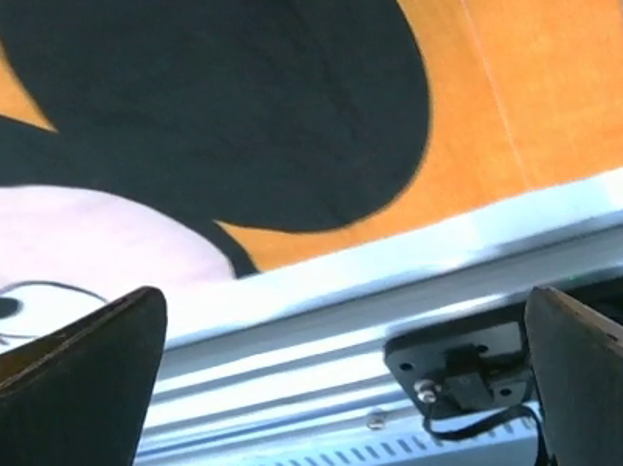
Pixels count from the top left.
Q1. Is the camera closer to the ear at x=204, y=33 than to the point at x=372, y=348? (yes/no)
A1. Yes

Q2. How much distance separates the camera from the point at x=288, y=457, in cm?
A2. 40.4 cm

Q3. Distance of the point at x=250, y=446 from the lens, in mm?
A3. 401 mm

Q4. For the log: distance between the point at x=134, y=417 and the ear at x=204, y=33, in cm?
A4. 12.9 cm

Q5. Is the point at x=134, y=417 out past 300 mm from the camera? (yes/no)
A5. No

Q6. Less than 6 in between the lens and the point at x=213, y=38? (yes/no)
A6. No

